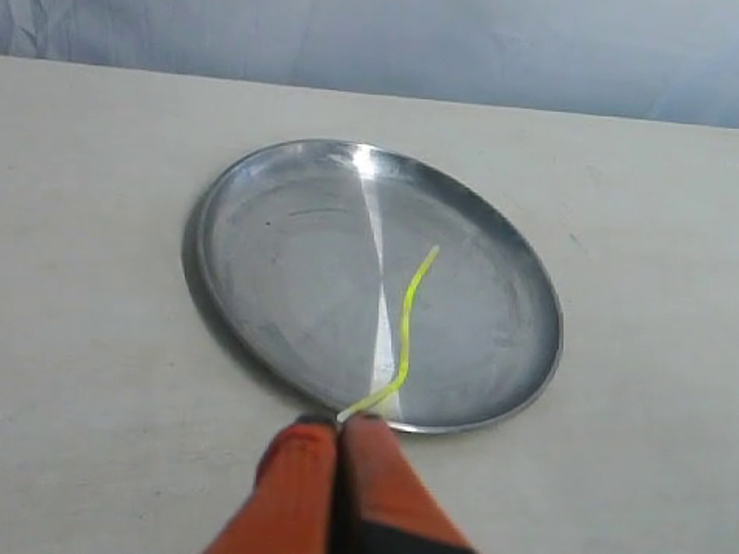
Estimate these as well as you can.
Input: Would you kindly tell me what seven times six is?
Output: Forty-two
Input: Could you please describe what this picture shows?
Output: A thin, bent yellow strand lies across a round metal plate on a pale surface, with one end at the tips of an orange and black gripper.
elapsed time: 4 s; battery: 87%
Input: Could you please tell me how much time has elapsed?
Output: 4 seconds
Input: which of the stick at pixel (405, 322) and point (211, 458) does the camera see from farther away
Use a full sentence.
Output: Depth comparison of the stick at pixel (405, 322) and point (211, 458): the farther is the stick at pixel (405, 322).
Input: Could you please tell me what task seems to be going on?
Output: The gripper seems to be picking up or placing a thin yellow strand.
Input: What distance separates point (196, 218) from the camera? Roughly is fine. Use a full sentence.
Output: Looking through the camera, point (196, 218) is about 500 millimetres away.
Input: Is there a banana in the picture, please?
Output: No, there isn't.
